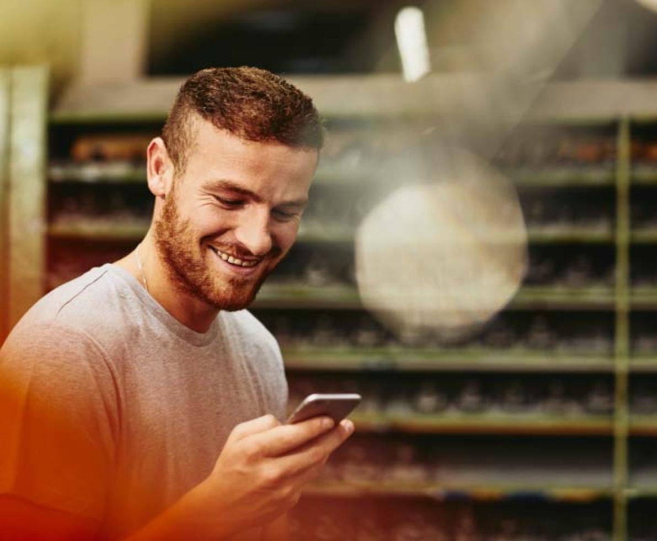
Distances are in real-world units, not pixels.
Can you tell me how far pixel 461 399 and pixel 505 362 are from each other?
30 centimetres

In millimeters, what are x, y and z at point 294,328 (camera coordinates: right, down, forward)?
(-179, 304, 3969)

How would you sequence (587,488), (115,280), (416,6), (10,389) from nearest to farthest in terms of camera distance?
1. (10,389)
2. (115,280)
3. (587,488)
4. (416,6)

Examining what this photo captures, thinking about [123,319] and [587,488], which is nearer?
[123,319]

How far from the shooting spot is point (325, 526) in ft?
12.6

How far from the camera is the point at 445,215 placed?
152 inches

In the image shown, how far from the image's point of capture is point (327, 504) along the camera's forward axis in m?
3.94

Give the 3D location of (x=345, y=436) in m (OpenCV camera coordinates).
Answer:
(0.02, 0.23, 1.06)

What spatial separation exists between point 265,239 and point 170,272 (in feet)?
0.55

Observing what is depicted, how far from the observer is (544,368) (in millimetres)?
3805

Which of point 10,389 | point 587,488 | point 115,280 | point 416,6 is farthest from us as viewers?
point 416,6

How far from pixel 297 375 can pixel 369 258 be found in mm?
743

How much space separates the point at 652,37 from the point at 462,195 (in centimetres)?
158

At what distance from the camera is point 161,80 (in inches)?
165

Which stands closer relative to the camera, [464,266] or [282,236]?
[282,236]

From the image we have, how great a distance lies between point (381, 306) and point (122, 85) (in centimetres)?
188

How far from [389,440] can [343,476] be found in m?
0.33

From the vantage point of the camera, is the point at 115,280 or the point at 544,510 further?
the point at 544,510

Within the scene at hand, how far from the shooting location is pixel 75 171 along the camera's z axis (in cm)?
394

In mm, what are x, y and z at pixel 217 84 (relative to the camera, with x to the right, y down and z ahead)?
(-161, -269, 1097)

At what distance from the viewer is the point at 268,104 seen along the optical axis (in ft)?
3.55

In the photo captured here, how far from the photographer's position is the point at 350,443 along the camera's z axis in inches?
156

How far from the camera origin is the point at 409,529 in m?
3.90
